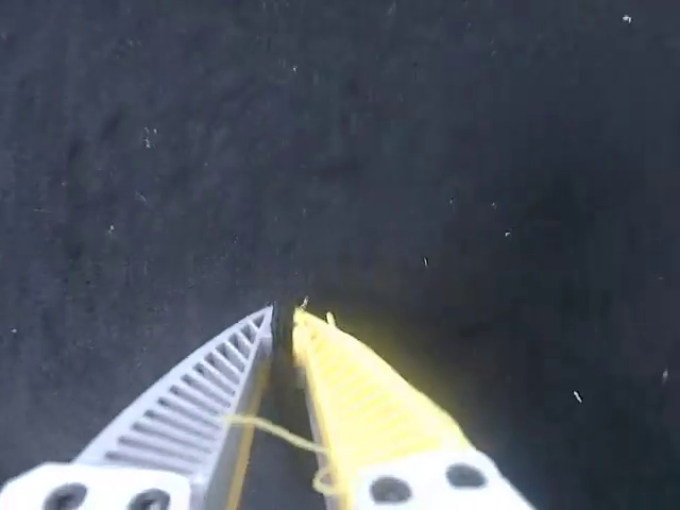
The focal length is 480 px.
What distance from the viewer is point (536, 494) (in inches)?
5.35

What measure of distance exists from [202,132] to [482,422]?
0.401ft

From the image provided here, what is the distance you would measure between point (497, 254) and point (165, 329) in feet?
0.339

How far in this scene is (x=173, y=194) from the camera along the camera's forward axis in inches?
5.92

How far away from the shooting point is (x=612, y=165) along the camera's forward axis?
0.507 feet

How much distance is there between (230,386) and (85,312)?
6.8cm

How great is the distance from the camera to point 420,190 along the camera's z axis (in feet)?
0.498

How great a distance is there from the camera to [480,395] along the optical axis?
0.462 feet

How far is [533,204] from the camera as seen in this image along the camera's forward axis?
152mm

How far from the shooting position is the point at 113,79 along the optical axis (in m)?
0.155

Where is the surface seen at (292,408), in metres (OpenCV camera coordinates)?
(-0.009, 0.043, 0.130)

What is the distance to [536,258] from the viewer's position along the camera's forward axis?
14.9 cm

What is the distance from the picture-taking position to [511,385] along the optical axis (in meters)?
0.141

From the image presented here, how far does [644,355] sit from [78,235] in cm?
17.4

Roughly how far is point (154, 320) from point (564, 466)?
12.6 centimetres

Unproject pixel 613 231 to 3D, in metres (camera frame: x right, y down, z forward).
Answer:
(0.089, -0.006, 0.151)

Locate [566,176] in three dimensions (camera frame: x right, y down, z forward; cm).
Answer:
(7.6, -2.3, 15.3)

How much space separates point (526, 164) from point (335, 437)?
11.0 centimetres
